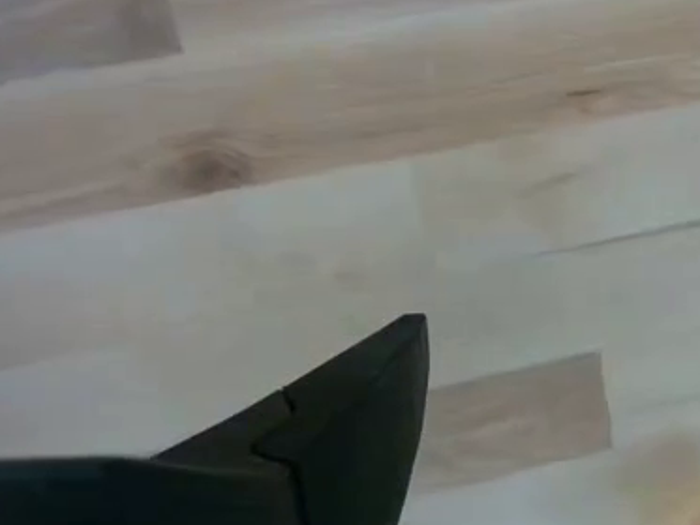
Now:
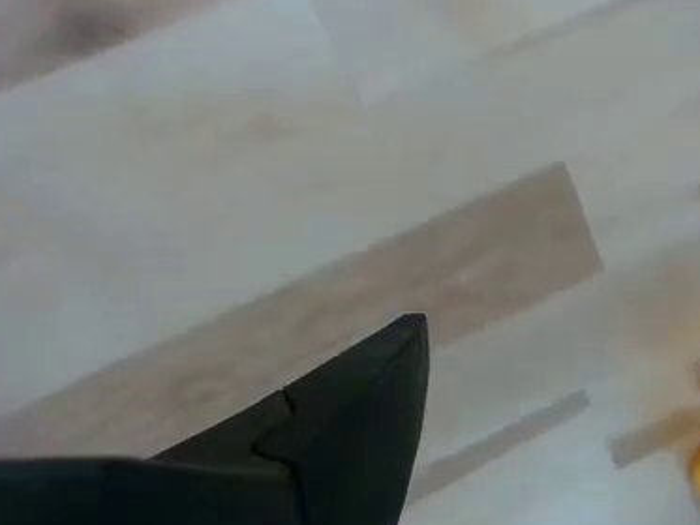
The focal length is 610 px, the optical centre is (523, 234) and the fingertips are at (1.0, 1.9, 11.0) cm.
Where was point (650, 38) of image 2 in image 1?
[698, 261]
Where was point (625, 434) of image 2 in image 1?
out of view
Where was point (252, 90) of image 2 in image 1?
[339, 246]
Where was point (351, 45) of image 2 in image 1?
[436, 224]
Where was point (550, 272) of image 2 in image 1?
[563, 443]
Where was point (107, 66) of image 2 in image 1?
[219, 203]
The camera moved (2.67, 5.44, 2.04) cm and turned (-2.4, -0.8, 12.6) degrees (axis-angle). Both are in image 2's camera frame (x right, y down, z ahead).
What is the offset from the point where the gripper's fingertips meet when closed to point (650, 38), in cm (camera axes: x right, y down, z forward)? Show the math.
Match in image 1: (698, 261)
Lens distortion: small
Without the rotation = (698, 261) rotated by (2.4, 0.8, -12.6) degrees = (706, 196)
Parallax in y = 196 - 38 = 158 px
Pixels from centre = 196 - 234 = -38 px
Depth = (focal length × move down - pixels from centre × move ahead) / parallax = (610 × 5.44 - (-38) × 2.04) / 158 = (3318.4 - (-77.52)) / 158 = 3395.92 / 158 = 21.5 cm
Right of the camera = (x - centre x) × depth / focal length = (650 - 523) × 21.5 / 610 = 4.5 cm
Down from the camera = (y - centre y) × depth / focal length = (38 - 234) × 21.5 / 610 = -6.9 cm
From the fingertips = (right, down, depth) - fingertips = (4.5, -6.9, 21.5) - (1.0, 1.9, 11.0) = (3.5, -8.8, 10.5) cm
Between the fingers? no
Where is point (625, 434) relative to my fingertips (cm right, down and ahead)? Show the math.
Match in image 1: out of view, so can't triangulate
Depth by eye ≈ 25.6 cm
Right of the camera = (x - centre x) × depth / focal length = (625 - 523) × 25.6 / 610 = 4.3 cm
Down from the camera = (y - centre y) × depth / focal length = (434 - 234) × 25.6 / 610 = 8.4 cm
From the fingertips = (right, down, depth) - fingertips = (4.3, 8.4, 25.6) - (1.0, 1.9, 11.0) = (3.3, 6.5, 14.6) cm
Between the fingers? no
